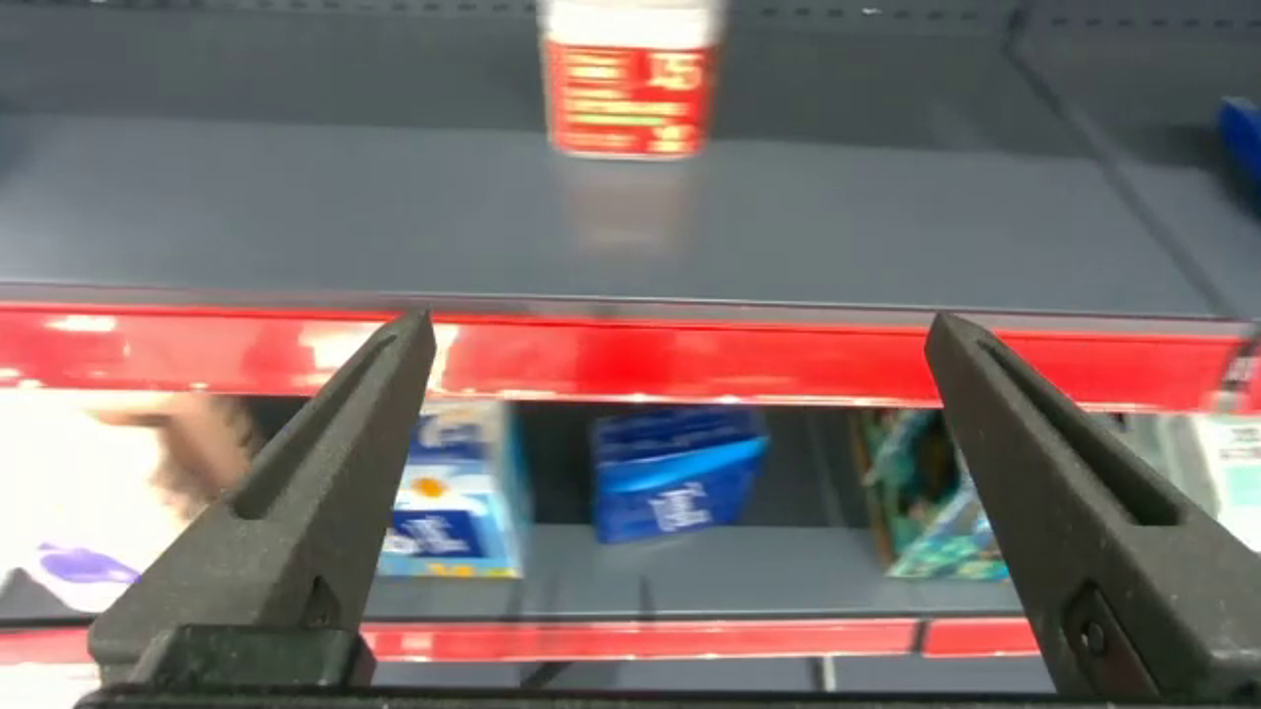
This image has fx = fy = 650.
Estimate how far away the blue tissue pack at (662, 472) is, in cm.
54.7
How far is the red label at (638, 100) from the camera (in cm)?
31.9
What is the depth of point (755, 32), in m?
0.440
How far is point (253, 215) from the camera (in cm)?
29.8
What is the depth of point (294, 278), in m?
0.271
